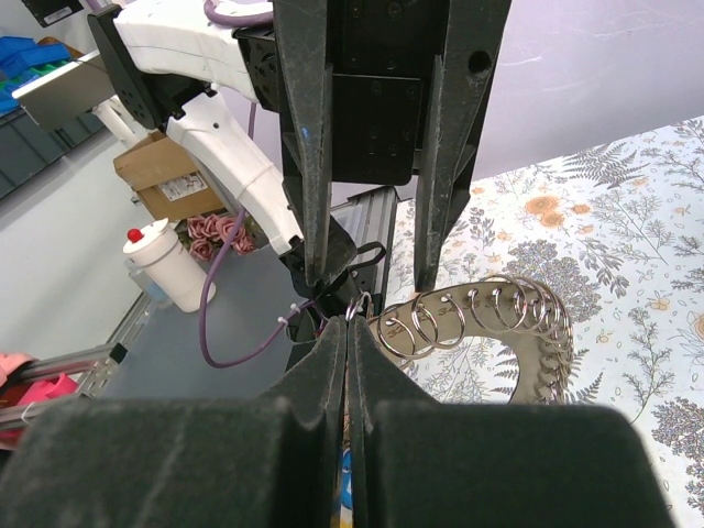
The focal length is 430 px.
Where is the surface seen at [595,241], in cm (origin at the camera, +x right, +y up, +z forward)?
(29.4, 3.3, 51.9)

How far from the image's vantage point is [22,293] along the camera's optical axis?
6.591 ft

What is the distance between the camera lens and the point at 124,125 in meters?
1.27

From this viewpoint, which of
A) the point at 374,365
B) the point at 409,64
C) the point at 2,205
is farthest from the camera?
the point at 2,205

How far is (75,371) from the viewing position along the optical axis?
79.5 cm

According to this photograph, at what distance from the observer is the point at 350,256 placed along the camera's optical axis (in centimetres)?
53.4

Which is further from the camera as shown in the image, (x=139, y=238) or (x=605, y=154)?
(x=139, y=238)

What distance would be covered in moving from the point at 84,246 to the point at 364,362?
270.0cm

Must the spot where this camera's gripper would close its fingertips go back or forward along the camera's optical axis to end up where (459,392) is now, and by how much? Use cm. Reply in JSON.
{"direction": "forward", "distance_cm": 29.3}

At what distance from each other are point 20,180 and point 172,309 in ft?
6.07

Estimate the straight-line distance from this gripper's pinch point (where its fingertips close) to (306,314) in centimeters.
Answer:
50.5

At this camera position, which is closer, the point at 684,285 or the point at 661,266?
the point at 684,285

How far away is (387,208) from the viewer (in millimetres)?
788

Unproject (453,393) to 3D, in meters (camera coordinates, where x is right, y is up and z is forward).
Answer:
(0.104, -0.128, 0.445)

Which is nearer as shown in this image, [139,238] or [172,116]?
[172,116]

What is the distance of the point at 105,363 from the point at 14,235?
5.729 feet

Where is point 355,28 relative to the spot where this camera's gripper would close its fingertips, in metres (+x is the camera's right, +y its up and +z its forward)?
(0.003, 0.111, 0.014)

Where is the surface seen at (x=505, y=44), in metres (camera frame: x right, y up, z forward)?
(0.232, 0.339, 0.648)

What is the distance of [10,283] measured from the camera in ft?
6.46

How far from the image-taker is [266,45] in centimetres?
28.6

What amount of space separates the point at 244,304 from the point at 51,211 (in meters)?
2.05

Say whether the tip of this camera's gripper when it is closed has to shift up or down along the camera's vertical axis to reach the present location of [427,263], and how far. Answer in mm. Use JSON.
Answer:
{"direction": "up", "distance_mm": 21}

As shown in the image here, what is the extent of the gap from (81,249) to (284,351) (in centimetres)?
222.3

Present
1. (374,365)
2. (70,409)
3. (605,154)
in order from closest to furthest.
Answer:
1. (70,409)
2. (374,365)
3. (605,154)

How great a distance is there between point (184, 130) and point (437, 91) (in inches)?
15.00

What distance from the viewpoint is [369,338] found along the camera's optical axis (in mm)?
118

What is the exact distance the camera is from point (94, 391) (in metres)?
0.74
